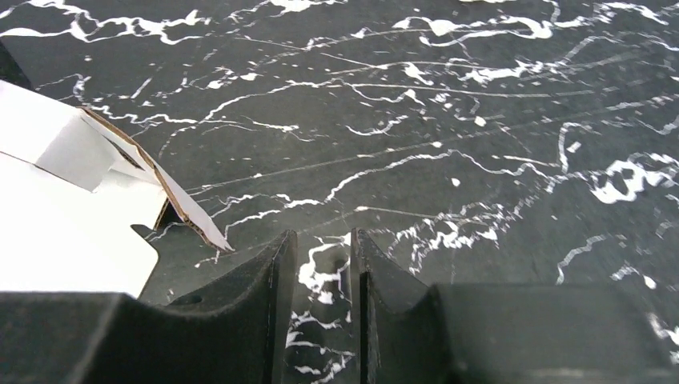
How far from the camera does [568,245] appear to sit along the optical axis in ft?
0.672

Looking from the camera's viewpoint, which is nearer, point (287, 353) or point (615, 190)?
point (287, 353)

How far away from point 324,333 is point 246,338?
12.1cm

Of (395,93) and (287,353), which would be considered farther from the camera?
(395,93)

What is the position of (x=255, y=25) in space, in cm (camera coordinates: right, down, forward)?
(-5.8, -11.7, 23.7)

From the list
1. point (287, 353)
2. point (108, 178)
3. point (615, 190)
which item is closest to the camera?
point (287, 353)

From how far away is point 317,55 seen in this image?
0.766ft

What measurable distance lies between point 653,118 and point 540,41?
9.5cm

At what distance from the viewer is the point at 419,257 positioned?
0.194 m

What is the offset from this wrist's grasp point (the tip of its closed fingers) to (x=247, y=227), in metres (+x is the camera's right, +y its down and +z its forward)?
(-0.043, 0.000, 0.042)

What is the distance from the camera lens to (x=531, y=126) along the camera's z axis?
23.0 cm

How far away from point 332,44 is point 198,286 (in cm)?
17.6

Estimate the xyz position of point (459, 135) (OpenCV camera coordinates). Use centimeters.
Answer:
(7.7, -3.9, 22.3)

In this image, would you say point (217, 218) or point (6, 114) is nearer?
point (6, 114)

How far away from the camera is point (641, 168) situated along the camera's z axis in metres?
0.227

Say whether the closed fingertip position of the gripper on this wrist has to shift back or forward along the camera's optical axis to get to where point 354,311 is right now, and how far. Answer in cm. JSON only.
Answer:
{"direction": "forward", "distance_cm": 3.0}

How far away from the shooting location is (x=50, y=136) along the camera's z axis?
11.8 centimetres

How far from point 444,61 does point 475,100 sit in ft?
0.117

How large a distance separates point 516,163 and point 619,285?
0.297ft

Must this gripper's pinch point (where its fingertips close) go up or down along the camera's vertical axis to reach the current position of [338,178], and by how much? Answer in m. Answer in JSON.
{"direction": "up", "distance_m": 0.028}

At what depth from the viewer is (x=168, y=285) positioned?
17.8cm

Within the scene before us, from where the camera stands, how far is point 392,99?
0.746 feet

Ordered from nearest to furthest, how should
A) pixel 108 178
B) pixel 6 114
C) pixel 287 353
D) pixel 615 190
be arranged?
1. pixel 6 114
2. pixel 287 353
3. pixel 108 178
4. pixel 615 190

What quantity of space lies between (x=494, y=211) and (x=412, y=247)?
5.6 centimetres

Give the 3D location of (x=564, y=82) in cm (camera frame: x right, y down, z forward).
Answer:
(16.0, -8.1, 24.5)

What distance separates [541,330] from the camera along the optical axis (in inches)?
1.23

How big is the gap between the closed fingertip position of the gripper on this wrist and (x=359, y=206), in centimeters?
5.6
